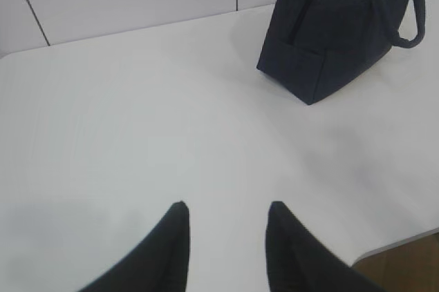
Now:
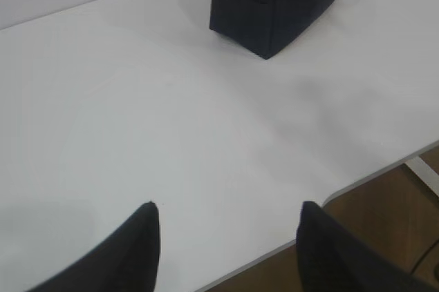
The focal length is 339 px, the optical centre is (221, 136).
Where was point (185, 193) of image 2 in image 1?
[216, 228]
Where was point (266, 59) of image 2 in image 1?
[308, 104]
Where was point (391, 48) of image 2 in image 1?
[437, 110]
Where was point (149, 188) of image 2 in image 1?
hidden
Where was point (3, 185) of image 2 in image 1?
[47, 193]
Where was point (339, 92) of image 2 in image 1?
[380, 149]
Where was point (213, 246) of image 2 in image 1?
[237, 287]
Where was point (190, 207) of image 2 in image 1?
[219, 243]
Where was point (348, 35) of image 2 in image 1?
[393, 91]
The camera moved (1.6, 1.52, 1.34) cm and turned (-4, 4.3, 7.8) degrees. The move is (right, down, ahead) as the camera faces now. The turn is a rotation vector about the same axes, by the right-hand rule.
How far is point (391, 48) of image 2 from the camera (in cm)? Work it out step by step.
In image 1: (437, 110)
Lens distortion: small
With the camera's turn undone = (437, 110) rotated by (4, -4.3, -7.8) degrees = (398, 61)
Parallax in y = 61 − 48 = 13 px
Pixels from centre = 61 − 136 = -75 px
Depth = (focal length × move down − pixels from centre × move ahead) ÷ parallax = (339 × 1.52 − (-75) × 1.34) ÷ 13 = (515.28 − (-100.5)) ÷ 13 = 615.78 ÷ 13 = 47.4 cm
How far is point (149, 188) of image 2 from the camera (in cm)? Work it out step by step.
In image 1: hidden, so can't triangulate
Depth ≈ 36.7 cm
